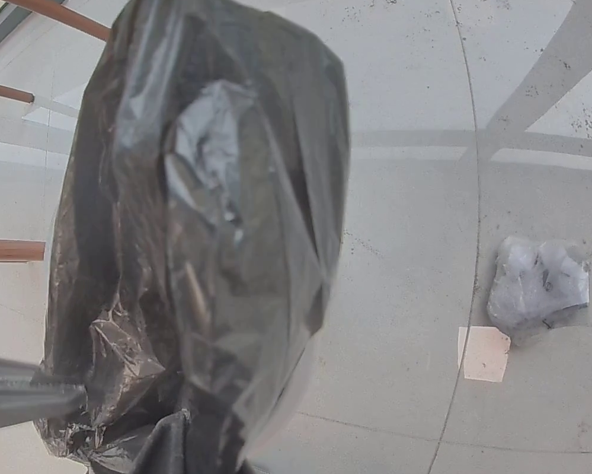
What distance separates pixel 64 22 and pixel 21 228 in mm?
527

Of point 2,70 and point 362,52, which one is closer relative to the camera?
point 362,52

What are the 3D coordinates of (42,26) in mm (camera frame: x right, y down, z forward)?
(-652, -632, 572)

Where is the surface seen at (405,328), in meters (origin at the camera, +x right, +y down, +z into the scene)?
(0.132, 0.104, 0.361)

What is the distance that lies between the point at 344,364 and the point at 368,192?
21.0cm

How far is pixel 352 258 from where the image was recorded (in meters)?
0.379

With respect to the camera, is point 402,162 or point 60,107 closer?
point 402,162

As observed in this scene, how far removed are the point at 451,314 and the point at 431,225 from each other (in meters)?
0.103

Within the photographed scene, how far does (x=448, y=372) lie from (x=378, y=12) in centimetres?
44.7

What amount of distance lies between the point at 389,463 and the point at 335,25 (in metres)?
0.575

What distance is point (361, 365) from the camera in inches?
14.61

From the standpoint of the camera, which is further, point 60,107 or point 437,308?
point 60,107

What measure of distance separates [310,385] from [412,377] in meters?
0.129

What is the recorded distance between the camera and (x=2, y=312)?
0.615 metres

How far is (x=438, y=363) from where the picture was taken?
34.8 centimetres

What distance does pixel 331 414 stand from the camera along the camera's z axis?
1.240ft

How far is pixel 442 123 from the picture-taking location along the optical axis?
353mm

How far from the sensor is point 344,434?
0.372 m

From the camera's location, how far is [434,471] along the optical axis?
0.338m

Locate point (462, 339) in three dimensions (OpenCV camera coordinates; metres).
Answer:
(0.199, 0.112, 0.343)

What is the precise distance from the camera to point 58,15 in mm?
337
